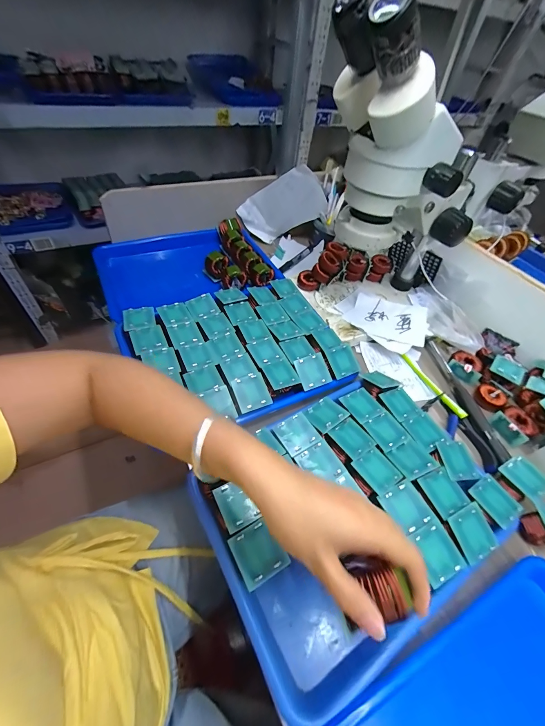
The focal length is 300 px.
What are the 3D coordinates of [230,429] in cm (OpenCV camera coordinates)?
(-3.3, 5.2, 23.5)

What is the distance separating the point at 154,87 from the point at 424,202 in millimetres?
1002

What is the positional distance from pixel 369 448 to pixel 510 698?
0.29 metres

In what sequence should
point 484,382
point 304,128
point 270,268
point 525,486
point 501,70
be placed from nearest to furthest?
point 525,486
point 484,382
point 270,268
point 304,128
point 501,70

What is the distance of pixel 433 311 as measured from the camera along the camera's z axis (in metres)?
0.59

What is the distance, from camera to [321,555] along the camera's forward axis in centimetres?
19.6

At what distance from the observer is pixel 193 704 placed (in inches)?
13.80

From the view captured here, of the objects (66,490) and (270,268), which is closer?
(270,268)

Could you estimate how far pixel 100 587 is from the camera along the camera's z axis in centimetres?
32.5

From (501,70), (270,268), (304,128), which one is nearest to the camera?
(270,268)

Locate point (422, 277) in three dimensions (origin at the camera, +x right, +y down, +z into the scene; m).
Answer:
(0.333, -0.190, 0.670)

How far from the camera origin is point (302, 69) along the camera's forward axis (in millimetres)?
1088

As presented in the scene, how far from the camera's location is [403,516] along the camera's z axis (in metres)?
0.32

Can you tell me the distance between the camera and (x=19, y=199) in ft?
4.12

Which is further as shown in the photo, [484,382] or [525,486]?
[484,382]

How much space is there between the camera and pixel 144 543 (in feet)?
1.35

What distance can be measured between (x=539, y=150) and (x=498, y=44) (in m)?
1.64

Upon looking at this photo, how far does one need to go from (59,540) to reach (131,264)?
52.2 cm

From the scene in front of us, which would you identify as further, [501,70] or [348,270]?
[501,70]

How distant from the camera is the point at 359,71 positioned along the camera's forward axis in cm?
32.9

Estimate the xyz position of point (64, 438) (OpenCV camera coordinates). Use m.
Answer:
(-0.729, 0.264, 1.056)

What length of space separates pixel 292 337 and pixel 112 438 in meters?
0.94

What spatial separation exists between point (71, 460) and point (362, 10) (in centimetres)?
131.7
